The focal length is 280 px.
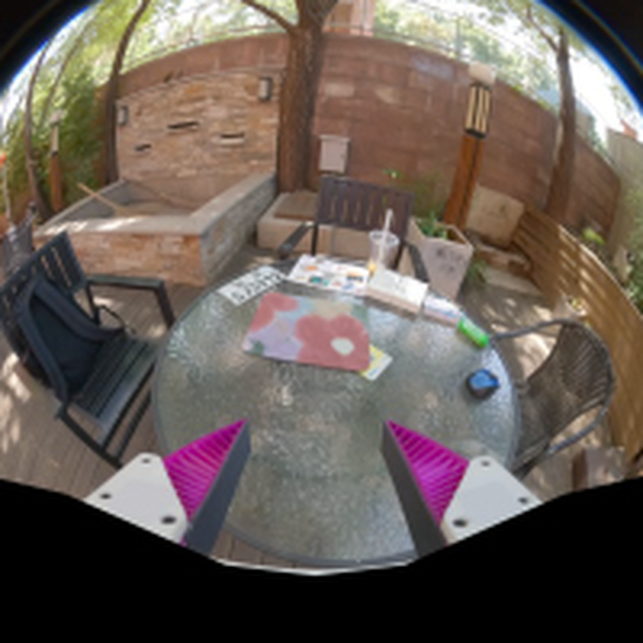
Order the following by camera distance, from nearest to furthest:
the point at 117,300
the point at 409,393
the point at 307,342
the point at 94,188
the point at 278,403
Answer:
the point at 278,403 < the point at 409,393 < the point at 307,342 < the point at 117,300 < the point at 94,188

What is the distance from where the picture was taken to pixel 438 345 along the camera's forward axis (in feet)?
2.02

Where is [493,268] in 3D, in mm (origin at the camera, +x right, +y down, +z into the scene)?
(1992, -610, 2772)

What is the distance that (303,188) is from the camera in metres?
3.24

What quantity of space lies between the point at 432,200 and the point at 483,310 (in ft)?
6.07

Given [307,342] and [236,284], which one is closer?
[307,342]

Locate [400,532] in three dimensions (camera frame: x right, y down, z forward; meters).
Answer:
(0.113, 0.297, 0.300)

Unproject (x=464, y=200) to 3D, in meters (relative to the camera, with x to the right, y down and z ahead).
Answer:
(1.231, -1.028, 2.023)

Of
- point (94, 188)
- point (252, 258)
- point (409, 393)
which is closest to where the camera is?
point (409, 393)

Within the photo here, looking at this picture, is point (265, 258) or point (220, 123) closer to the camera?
point (265, 258)

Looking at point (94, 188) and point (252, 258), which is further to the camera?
point (94, 188)

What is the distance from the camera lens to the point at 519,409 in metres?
0.48

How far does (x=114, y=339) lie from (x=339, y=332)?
89.9 centimetres

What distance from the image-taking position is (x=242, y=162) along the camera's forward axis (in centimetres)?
293.1

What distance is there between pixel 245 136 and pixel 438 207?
2590 mm

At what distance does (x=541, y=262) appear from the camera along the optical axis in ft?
8.32

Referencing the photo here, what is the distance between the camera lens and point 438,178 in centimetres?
303.0

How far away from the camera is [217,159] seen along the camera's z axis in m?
2.90

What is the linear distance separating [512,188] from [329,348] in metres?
3.97

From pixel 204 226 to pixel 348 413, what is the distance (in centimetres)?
165.6

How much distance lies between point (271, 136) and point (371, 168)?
4.170 feet

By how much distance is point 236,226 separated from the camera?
7.270ft

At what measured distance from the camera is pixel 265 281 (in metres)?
0.73
